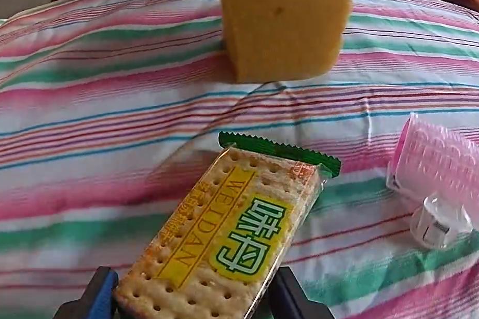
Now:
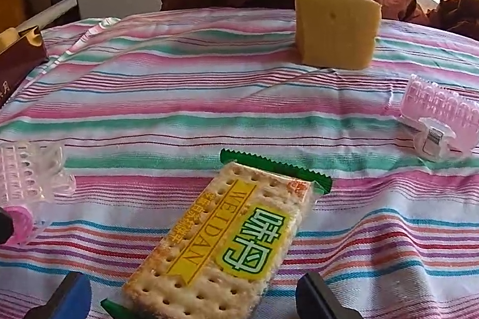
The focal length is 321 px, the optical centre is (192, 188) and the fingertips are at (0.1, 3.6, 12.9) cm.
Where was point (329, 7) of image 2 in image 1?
out of view
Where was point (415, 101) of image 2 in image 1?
[418, 165]
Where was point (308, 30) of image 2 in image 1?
[242, 35]
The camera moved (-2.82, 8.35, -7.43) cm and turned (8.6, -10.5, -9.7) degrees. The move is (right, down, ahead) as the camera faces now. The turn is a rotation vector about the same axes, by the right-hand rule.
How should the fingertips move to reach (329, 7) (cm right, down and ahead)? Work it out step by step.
Same point in image 1: out of view, so can't triangulate
Estimated depth ≈ 22.2 cm
Right of the camera ≈ 11.7 cm
Down from the camera ≈ -15.4 cm
From the fingertips = (right, down, depth) - fingertips = (11.7, -15.4, 22.2) - (0.1, 3.6, 12.9) = (11.6, -19.0, 9.3) cm
Between the fingers? no
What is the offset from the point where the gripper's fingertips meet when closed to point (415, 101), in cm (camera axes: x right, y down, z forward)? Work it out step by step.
Same point in image 1: (418, 165)
Lens distortion: too large to triangulate
Estimated depth ≈ 17.2 cm
Right of the camera ≈ 15.1 cm
Down from the camera ≈ -5.8 cm
From the fingertips = (right, down, depth) - fingertips = (15.1, -5.8, 17.2) - (0.1, 3.6, 12.9) = (15.0, -9.4, 4.3) cm
Between the fingers? no
